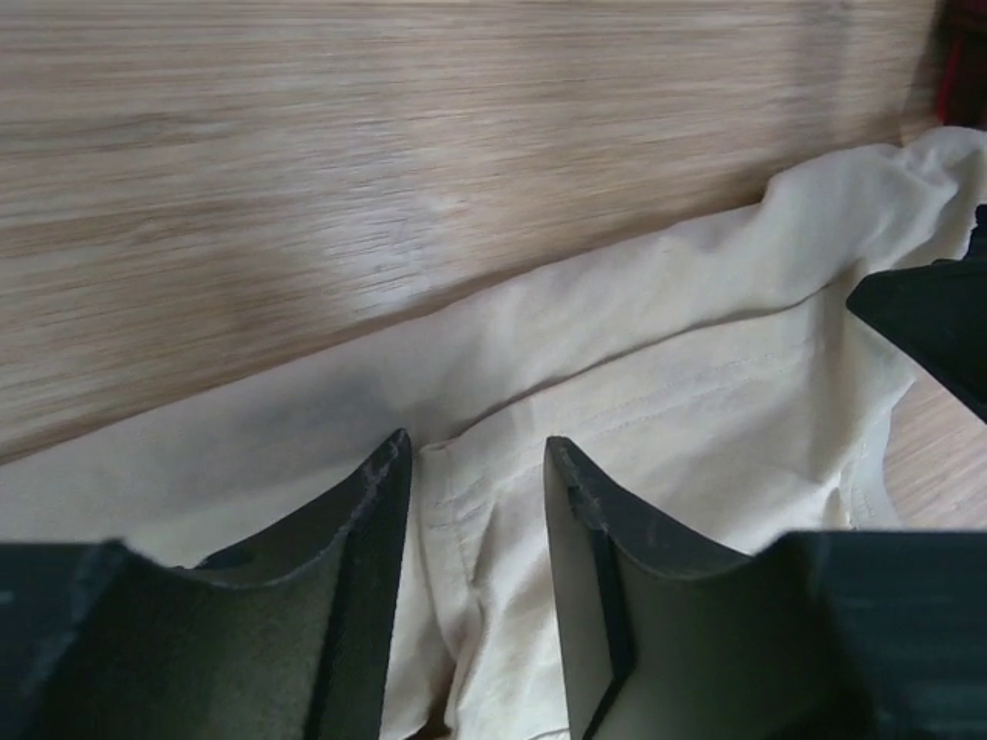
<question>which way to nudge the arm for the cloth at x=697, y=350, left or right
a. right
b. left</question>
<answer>a.</answer>
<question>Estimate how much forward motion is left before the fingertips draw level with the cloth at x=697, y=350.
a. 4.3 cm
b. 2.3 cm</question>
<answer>a.</answer>
